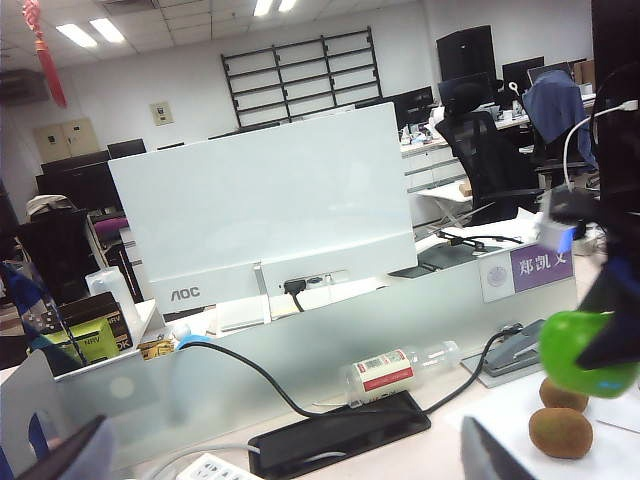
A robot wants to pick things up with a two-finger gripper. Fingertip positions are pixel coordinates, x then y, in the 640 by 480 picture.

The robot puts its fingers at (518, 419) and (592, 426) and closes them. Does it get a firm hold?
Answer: No

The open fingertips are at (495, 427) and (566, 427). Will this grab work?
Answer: No

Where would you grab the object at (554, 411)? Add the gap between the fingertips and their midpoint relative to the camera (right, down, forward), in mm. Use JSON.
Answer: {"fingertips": [[524, 439], [598, 435]], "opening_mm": 84, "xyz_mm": [284, 240, 556]}

